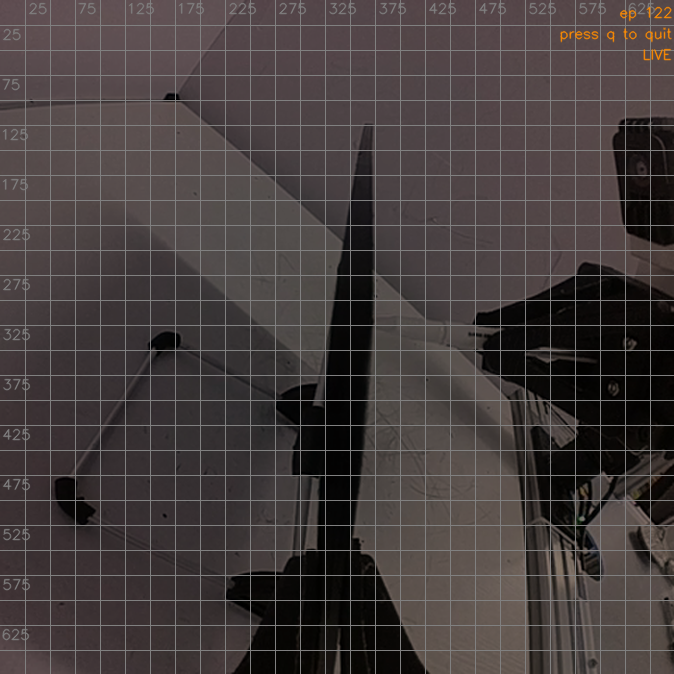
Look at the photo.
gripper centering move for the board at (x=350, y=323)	Right by 0.2cm / up by 5.7cm
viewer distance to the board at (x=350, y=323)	7.2cm
